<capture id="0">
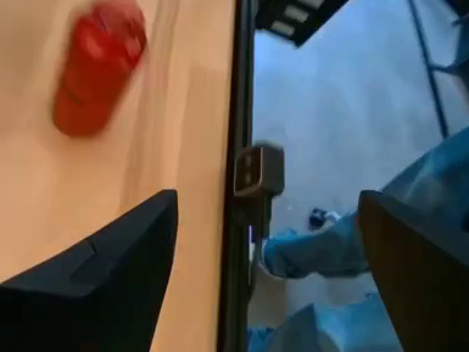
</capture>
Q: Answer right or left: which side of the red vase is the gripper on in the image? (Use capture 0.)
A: right
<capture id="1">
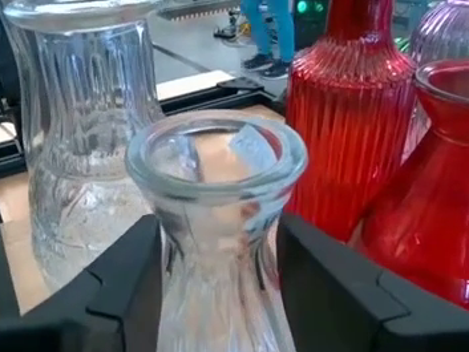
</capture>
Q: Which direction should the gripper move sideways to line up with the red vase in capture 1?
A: right
